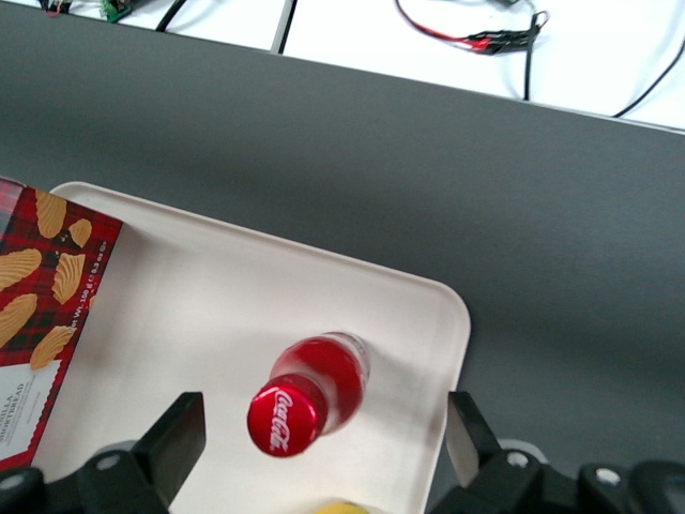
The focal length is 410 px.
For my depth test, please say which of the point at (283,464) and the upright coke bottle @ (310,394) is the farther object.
point at (283,464)
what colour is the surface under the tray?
it's dark grey.
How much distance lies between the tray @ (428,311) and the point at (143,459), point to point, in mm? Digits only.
254
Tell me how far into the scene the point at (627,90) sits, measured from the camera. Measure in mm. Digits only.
353
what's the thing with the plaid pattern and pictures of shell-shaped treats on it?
a box of cookies
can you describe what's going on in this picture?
a pale tray sits on a dark grey surface, with a red-capped coca-cola bottle on it and a red plaid box with pictures of shell-shaped cookies at the left. black gripper fingers reach in from the bottom, and a bit of something yellow shows at the bottom edge. some cables and electronics are on a white surface at the top.
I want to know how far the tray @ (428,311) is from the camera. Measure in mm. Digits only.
331
